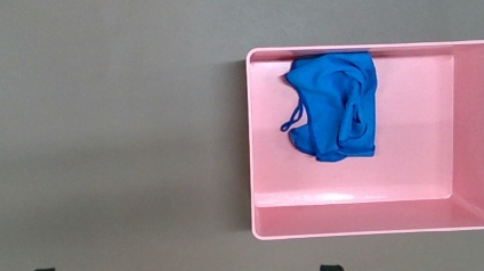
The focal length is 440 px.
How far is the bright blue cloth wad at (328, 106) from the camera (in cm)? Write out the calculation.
Physical size: about 10.8 cm
Endpoints: (297, 105), (374, 108)
Apparent size = sqrt((374 - 297)^2 + (108 - 105)^2) = 77 px
Depth = focal length * physical size / apparent size = 440 * 10.8 / 77 = 61.7 cm
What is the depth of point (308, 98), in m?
0.620
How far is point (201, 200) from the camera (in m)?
0.663
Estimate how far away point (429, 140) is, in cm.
65.7
